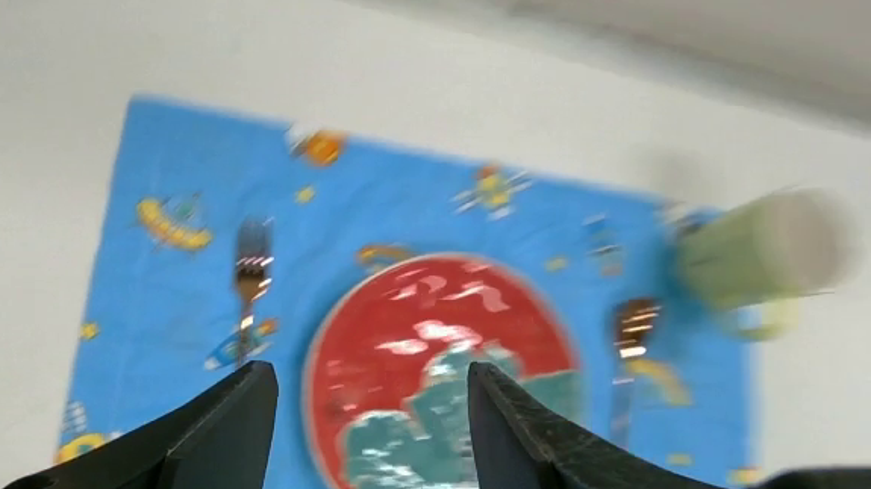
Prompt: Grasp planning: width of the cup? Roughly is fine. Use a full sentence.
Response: The width of the cup is 8 cm.

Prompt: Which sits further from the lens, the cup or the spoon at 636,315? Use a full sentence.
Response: Between the spoon at 636,315 and the cup, the one lying at greater depth is the spoon.

